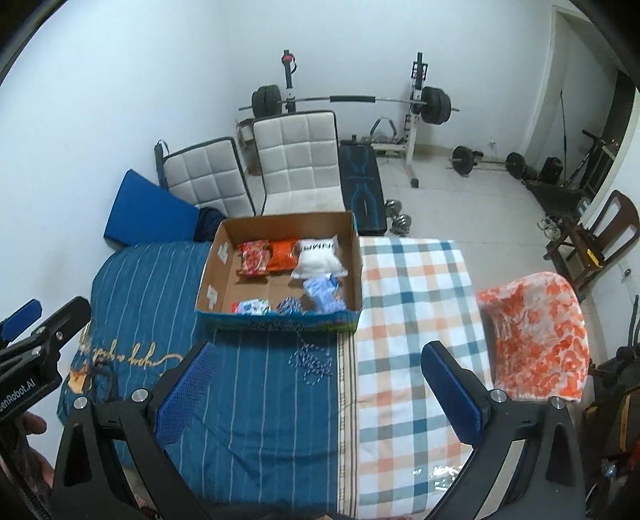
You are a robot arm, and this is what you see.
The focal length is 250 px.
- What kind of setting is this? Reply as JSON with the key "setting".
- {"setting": "a room with home gym equipment"}
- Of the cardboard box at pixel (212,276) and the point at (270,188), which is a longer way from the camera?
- The point at (270,188)
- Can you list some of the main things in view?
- I can see an open box of packets, a blue striped cloth, a checked cloth, barbells, a padded bench, white quilted chair backs and a wooden chair.
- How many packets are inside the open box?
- There are five packets in the box.
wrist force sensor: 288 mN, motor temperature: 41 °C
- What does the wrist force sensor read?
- The wrist force sensor reads 288 mN.
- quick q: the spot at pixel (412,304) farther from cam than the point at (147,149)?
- No
